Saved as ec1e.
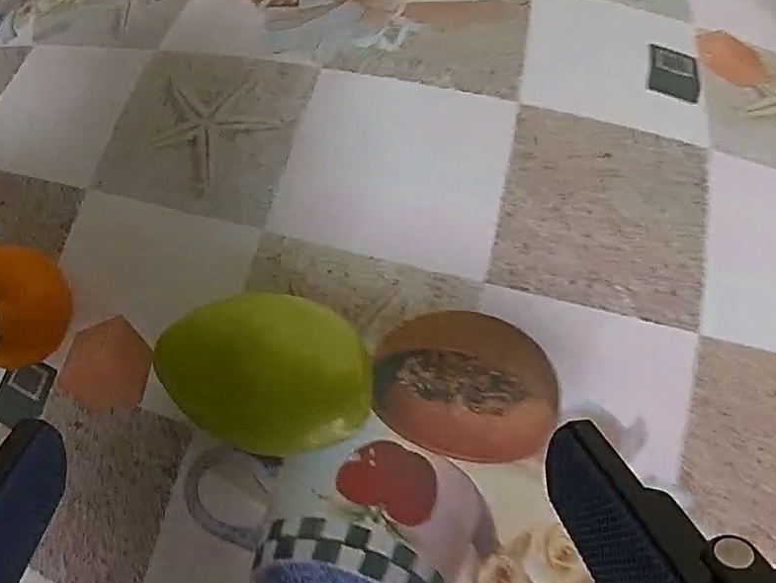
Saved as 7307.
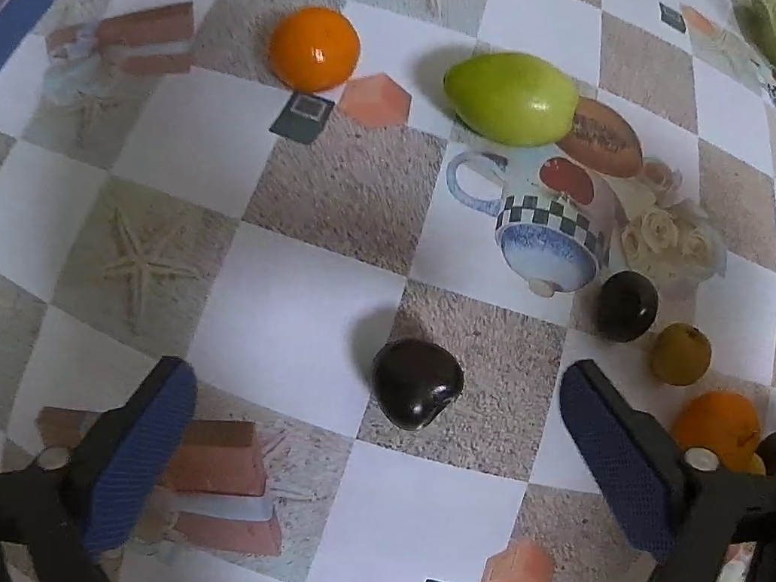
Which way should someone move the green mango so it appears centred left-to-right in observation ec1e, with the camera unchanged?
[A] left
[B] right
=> [B]
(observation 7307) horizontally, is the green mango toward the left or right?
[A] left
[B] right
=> [B]
